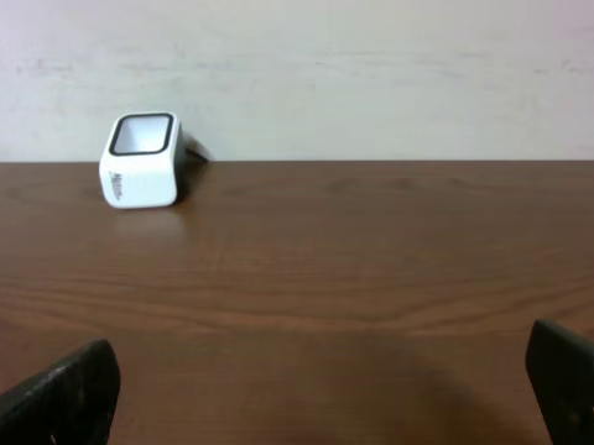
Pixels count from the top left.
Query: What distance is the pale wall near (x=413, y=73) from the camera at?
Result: approximately 21 in
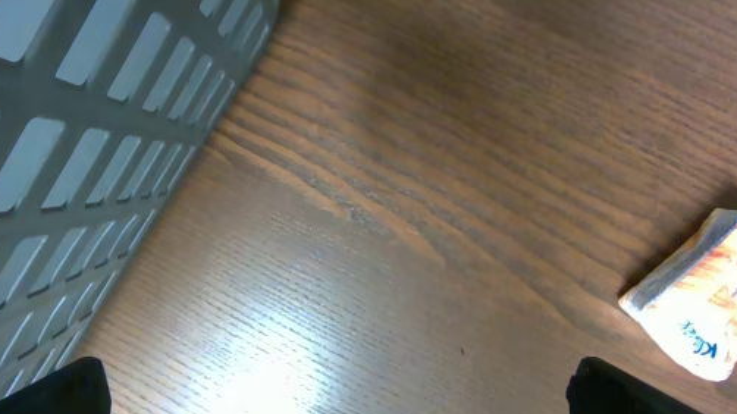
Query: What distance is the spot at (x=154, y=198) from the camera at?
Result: approximately 9 in
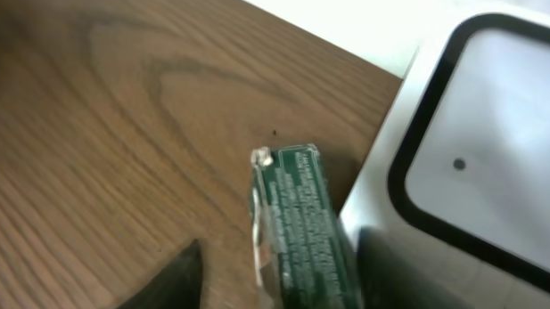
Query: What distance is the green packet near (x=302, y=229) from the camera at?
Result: approximately 4 in
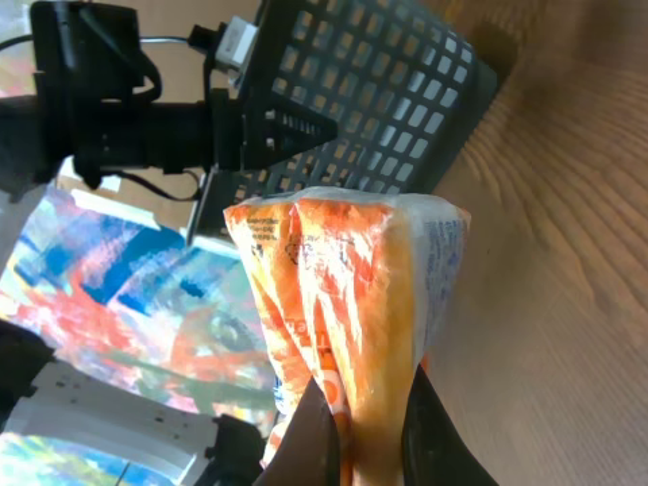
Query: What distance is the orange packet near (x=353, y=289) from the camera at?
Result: approximately 3 in
